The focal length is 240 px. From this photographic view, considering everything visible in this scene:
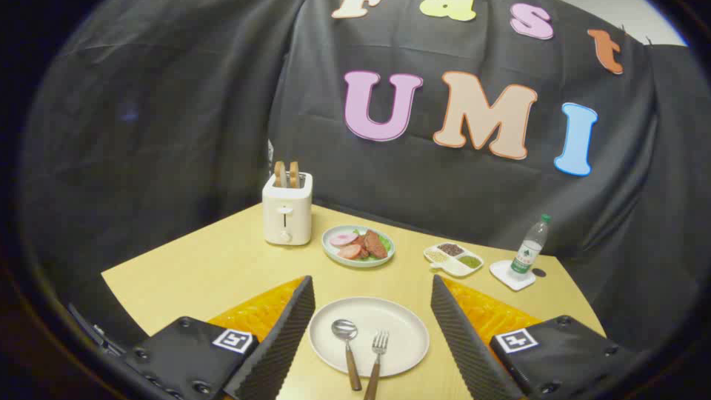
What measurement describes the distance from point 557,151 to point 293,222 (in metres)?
0.932

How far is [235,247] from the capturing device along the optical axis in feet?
1.816

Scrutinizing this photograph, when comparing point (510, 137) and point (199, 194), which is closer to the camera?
point (510, 137)

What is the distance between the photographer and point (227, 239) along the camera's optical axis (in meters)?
0.579

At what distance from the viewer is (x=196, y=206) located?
0.779m

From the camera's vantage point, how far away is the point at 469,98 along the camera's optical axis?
70.5 centimetres

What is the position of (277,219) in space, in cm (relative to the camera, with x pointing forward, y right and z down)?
(57.1, -19.1, 5.6)

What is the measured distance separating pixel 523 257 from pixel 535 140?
1.594ft

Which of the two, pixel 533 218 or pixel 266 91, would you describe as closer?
pixel 533 218

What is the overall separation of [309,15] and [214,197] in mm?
982

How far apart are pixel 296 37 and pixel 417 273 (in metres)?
1.146

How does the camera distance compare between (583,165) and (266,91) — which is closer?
(583,165)

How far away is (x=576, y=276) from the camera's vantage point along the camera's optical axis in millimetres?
718

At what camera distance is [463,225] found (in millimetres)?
854

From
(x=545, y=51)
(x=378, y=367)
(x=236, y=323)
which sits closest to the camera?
(x=236, y=323)

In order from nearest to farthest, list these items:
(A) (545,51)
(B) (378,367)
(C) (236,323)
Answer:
1. (C) (236,323)
2. (B) (378,367)
3. (A) (545,51)

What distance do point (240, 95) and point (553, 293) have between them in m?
1.320

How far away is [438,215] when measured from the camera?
87.3 centimetres

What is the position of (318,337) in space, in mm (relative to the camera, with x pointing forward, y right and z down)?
(330, -65, 254)

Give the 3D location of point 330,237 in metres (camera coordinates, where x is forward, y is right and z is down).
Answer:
(0.675, -0.071, 0.121)

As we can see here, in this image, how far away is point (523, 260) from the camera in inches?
21.74

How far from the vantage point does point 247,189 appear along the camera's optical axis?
0.973 meters

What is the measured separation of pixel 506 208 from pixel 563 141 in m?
0.385
